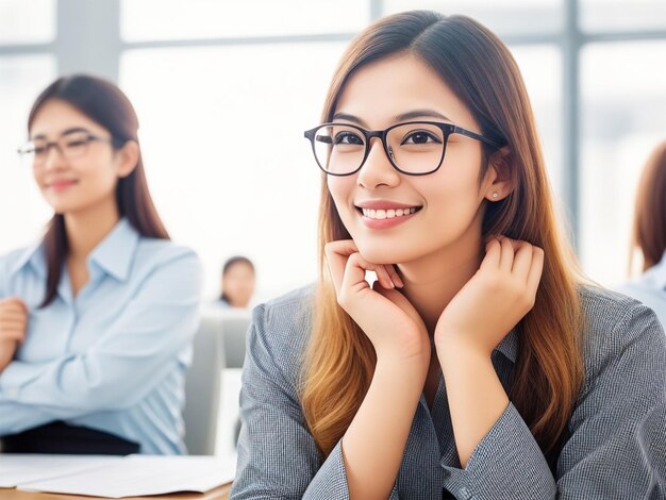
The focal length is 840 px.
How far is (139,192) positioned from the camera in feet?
8.55

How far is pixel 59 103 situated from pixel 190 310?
718 mm

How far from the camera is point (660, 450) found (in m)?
1.35

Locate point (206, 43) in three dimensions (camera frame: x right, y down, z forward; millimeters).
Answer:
(-1015, -1666, 6781)

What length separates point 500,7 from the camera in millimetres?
6574

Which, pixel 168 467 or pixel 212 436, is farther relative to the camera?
pixel 212 436

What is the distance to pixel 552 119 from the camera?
6523 mm

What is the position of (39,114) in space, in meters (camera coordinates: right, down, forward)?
(-0.86, -0.40, 2.46)

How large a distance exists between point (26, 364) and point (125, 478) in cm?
79

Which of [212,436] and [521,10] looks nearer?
[212,436]

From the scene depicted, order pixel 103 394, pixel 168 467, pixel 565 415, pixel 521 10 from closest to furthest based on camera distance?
1. pixel 565 415
2. pixel 168 467
3. pixel 103 394
4. pixel 521 10

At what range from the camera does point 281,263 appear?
674cm

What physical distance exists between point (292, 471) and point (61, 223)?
4.69 ft

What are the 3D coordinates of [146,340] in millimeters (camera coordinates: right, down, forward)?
(-510, 248, 2299)

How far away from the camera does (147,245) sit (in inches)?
100

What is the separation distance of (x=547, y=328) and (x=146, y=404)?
1319mm

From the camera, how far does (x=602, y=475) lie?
4.19 ft

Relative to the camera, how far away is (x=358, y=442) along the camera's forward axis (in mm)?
1369

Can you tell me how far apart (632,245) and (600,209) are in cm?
409

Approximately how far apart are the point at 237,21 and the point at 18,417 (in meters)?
5.18

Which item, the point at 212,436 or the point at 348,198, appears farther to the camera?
the point at 212,436

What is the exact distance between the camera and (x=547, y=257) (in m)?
1.52

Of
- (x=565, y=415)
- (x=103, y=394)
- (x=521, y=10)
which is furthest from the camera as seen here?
(x=521, y=10)
